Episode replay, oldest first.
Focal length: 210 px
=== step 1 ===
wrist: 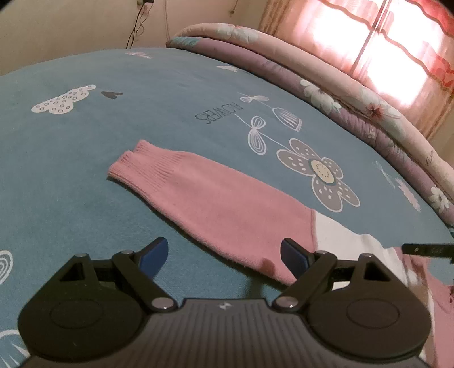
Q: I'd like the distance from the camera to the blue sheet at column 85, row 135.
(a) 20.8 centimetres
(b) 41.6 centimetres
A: a
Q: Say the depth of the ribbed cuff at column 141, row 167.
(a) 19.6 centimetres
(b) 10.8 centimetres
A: a
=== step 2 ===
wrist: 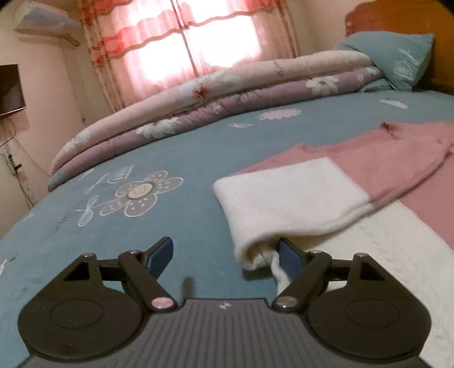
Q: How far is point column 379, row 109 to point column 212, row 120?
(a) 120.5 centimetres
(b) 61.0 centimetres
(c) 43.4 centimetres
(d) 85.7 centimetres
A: b
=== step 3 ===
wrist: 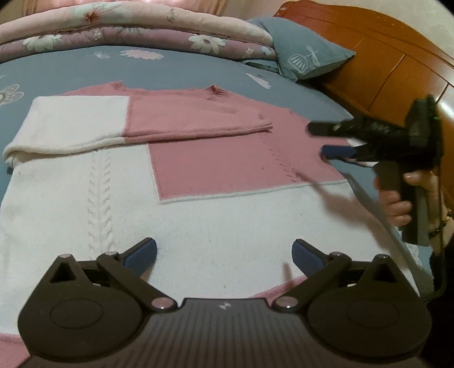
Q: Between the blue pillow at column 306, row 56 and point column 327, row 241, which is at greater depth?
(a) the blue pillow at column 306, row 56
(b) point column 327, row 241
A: a
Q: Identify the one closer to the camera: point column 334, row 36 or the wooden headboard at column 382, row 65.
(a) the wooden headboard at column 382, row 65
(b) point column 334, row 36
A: a
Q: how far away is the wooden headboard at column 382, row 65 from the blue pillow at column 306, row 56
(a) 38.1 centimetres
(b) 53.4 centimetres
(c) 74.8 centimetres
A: a
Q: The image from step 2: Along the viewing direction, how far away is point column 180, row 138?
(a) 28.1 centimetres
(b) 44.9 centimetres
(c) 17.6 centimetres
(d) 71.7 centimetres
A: d
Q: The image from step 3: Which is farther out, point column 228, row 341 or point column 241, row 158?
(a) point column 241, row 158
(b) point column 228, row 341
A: a
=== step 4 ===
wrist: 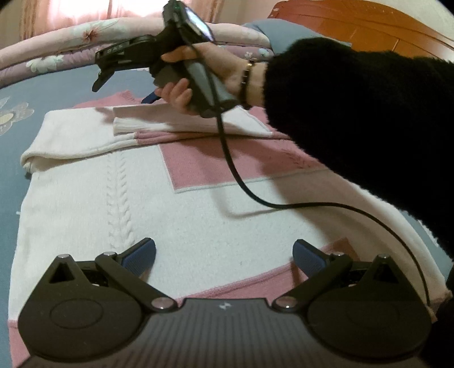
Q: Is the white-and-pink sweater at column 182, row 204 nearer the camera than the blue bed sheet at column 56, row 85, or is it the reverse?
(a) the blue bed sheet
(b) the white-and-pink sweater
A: b
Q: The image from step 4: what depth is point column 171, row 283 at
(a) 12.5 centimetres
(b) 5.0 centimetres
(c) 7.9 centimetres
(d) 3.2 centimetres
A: a
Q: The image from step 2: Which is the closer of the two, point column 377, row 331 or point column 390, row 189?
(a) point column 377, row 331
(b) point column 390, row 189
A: a
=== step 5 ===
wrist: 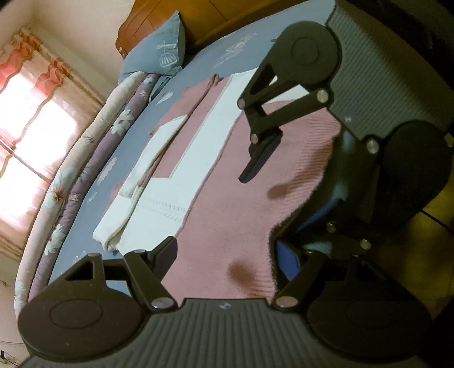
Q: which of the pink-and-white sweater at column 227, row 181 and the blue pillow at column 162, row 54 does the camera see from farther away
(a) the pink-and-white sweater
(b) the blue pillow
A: b
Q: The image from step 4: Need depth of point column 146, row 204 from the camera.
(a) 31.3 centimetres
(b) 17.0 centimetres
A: b
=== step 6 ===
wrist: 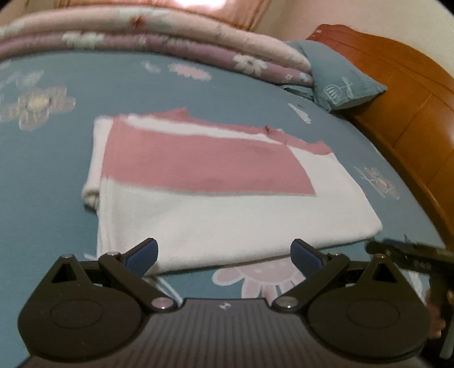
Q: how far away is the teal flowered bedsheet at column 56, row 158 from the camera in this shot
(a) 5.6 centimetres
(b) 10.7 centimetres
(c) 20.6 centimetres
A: c
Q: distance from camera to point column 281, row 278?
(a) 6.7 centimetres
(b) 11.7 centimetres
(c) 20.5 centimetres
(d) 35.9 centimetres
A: c
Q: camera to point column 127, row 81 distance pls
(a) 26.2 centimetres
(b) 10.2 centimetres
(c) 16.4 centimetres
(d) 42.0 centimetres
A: d
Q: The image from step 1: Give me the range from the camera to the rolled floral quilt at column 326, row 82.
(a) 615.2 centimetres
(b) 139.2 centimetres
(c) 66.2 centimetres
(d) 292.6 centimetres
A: c
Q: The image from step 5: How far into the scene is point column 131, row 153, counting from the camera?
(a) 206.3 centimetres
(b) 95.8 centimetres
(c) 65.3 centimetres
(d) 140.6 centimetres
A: c
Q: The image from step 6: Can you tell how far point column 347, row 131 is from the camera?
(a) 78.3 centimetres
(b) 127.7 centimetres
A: a
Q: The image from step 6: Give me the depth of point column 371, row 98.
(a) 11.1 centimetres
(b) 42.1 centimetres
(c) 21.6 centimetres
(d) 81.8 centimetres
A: d
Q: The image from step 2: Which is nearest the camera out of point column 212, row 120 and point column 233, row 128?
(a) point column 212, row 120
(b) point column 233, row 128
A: b
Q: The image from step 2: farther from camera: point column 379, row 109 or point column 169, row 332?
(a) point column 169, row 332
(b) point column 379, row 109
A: b
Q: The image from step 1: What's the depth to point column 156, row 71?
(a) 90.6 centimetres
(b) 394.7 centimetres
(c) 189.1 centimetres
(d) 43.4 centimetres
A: d
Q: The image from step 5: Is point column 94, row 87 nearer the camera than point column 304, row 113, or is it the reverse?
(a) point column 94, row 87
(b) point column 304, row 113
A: b
